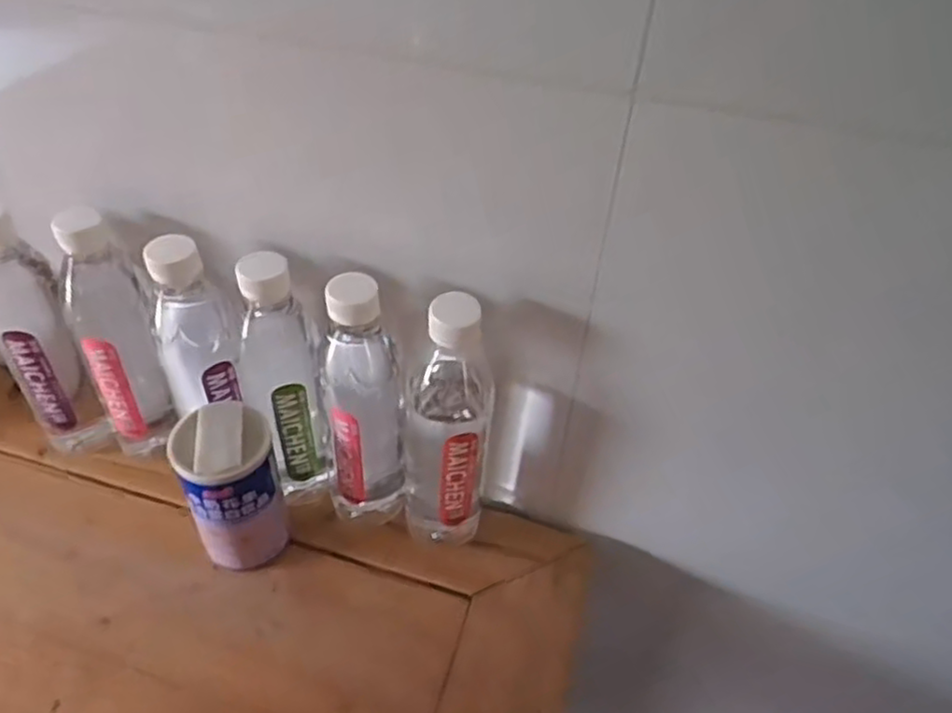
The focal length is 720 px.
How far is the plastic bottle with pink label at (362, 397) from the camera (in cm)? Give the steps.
Endpoints: (357, 271), (365, 520)
Real size ≈ 17.5 cm
Size in pixels = √((365 − 357)² + (520 − 271)²) = 249 px
Distance = focal length × real size / size in pixels = 720 × 17.5 / 249 = 50.6 cm
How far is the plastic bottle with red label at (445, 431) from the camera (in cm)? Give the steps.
Endpoints: (462, 291), (433, 542)
Real size ≈ 17.6 cm
Size in pixels = √((462 − 433)² + (542 − 291)²) = 253 px
Distance = focal length × real size / size in pixels = 720 × 17.6 / 253 = 50.1 cm
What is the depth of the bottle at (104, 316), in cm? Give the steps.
Endpoints: (88, 207), (137, 454)
Real size ≈ 19.0 cm
Size in pixels = √((137 − 88)² + (454 − 207)²) = 252 px
Distance = focal length × real size / size in pixels = 720 × 19.0 / 252 = 54.3 cm
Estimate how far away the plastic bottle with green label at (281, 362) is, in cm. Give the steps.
Endpoints: (266, 250), (295, 503)
Real size ≈ 18.1 cm
Size in pixels = √((295 − 266)² + (503 − 250)²) = 255 px
Distance = focal length × real size / size in pixels = 720 × 18.1 / 255 = 51.1 cm
